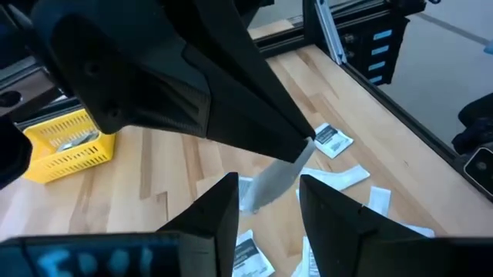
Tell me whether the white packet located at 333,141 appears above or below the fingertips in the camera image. Above.
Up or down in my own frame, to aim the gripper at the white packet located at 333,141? Down.
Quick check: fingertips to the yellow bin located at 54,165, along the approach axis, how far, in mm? 259 millimeters.
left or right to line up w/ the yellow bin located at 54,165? Left.
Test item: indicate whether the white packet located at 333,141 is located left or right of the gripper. Right.
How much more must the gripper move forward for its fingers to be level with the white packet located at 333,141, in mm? 246 millimeters.
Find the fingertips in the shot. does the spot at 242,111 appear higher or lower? Higher.
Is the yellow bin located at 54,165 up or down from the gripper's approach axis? Down.
